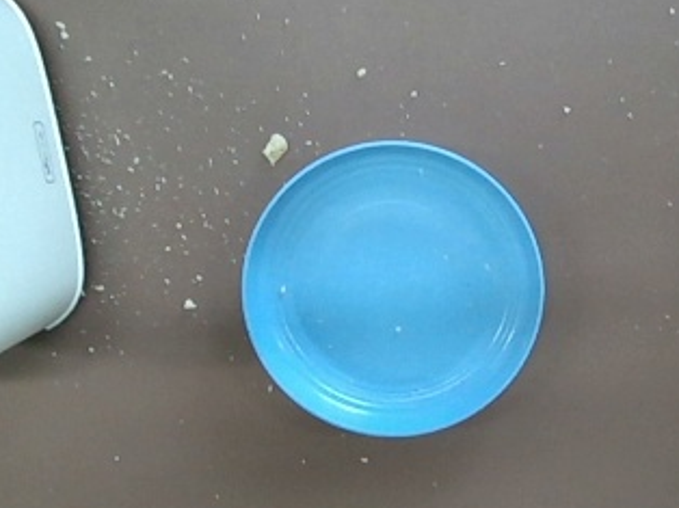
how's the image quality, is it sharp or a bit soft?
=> a bit soft and grainy
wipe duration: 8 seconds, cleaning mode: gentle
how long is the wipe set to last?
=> 8 seconds
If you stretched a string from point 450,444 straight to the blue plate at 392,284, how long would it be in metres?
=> That's roughly 0.123 metres.
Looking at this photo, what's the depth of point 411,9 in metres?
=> The camera is 0.541 metres from point 411,9.
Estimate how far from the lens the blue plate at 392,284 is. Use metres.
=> I'd estimate 0.565 metres.
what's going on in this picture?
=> a round blue dish sits on a brownish grey surface scattered with pale crumbs, with part of a white rounded object at the left edge.
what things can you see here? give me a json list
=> ["blue round dish", "white object with rounded corners", "crumbs", "brownish grey surface"]
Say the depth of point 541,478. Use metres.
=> 0.584 metres, roughly.
